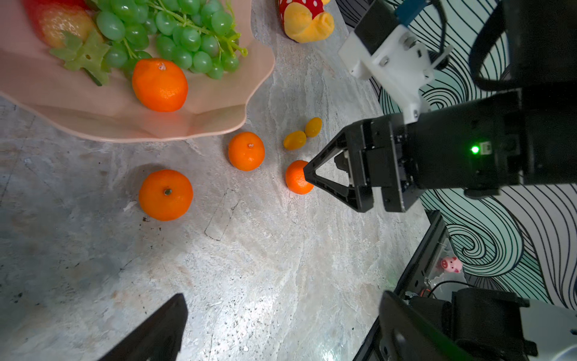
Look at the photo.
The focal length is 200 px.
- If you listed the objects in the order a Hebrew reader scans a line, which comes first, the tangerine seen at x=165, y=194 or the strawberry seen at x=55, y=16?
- the tangerine
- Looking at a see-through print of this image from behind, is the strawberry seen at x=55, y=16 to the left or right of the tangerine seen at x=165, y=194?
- right
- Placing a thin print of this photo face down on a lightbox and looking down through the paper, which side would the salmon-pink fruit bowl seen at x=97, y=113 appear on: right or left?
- right
